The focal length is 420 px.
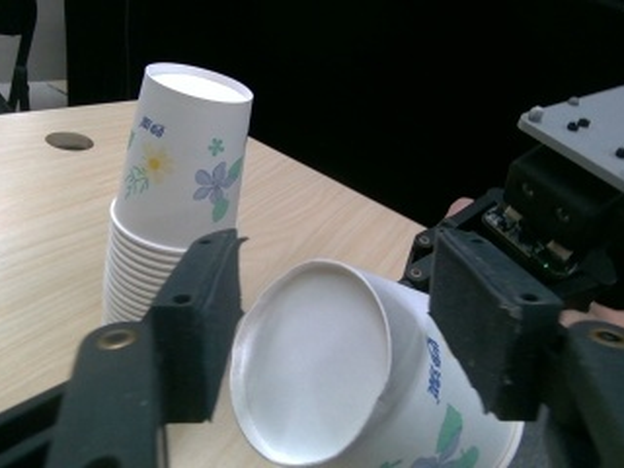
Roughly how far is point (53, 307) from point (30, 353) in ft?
0.134

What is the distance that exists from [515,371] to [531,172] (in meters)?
0.133

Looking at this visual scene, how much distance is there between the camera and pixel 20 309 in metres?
0.274

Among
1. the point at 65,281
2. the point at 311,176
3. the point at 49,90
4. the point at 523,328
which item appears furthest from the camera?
the point at 49,90

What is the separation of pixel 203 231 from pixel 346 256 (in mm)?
262

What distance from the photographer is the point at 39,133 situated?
46.7 centimetres

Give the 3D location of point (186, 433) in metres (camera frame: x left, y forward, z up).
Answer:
(0.074, 0.244, -0.117)

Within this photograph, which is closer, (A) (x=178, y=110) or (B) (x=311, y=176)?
(A) (x=178, y=110)

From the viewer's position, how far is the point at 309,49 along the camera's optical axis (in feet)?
3.419

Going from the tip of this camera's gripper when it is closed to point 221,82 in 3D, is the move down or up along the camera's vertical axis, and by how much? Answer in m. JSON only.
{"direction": "up", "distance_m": 0.089}

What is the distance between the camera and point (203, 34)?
1.186 metres

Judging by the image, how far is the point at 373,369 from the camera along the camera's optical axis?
0.403 feet

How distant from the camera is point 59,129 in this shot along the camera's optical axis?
49.0 cm

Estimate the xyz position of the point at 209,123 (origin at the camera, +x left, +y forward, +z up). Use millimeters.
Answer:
(48, 195, 51)

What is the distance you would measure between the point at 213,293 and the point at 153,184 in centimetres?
14.4

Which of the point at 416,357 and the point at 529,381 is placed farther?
the point at 416,357

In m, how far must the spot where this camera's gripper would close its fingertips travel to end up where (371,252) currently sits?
0.380

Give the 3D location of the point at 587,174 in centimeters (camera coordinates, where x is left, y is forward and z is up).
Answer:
(-11.2, 17.5, 2.4)

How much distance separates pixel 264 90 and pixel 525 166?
41.19 inches

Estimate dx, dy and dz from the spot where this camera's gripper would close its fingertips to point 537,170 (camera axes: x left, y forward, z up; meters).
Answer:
(-0.090, 0.068, 0.034)

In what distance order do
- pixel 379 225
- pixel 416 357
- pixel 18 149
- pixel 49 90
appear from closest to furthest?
pixel 416 357 < pixel 18 149 < pixel 379 225 < pixel 49 90

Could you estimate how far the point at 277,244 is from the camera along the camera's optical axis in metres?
0.440

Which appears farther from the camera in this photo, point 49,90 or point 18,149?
point 49,90

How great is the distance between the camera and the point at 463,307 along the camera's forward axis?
8.8 cm

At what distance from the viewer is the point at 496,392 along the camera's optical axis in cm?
7.6

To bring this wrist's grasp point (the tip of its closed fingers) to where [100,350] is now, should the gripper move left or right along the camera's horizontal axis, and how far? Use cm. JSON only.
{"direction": "left", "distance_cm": 3.8}

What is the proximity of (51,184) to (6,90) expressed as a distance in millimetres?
1450
